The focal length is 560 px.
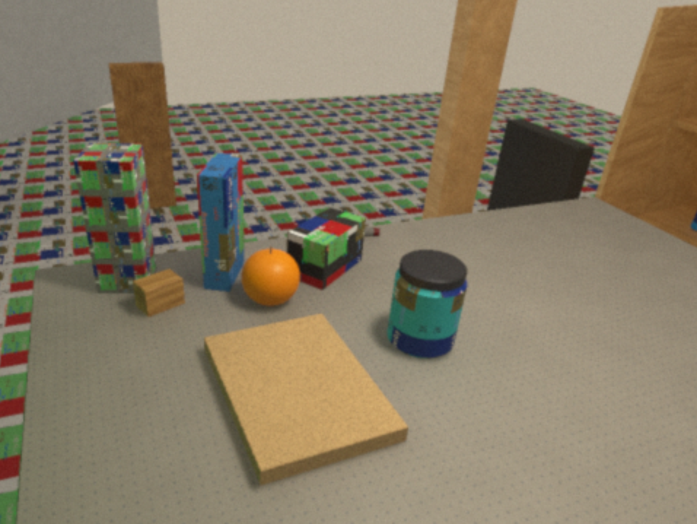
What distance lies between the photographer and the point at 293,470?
1.700 feet

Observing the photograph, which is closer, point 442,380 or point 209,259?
point 442,380

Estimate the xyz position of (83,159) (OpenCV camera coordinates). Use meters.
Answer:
(-0.329, -0.127, 0.674)

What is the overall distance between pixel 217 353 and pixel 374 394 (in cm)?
18.8

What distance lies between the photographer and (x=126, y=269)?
751 mm

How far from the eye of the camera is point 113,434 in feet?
1.785

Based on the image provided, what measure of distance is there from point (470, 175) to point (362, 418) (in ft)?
5.487

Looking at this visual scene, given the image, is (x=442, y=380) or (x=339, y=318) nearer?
(x=442, y=380)

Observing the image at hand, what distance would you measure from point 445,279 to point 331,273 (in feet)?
0.742

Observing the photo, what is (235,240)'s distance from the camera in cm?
79.9

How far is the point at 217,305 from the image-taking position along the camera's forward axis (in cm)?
76.3

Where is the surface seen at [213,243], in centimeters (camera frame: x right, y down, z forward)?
(-18.7, -2.6, 75.8)

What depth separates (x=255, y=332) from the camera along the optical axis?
26.85 inches

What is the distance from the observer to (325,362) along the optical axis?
0.642 meters

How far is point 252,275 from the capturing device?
0.733m

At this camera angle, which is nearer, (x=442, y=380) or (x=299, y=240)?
(x=442, y=380)

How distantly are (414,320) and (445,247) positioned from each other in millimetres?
331
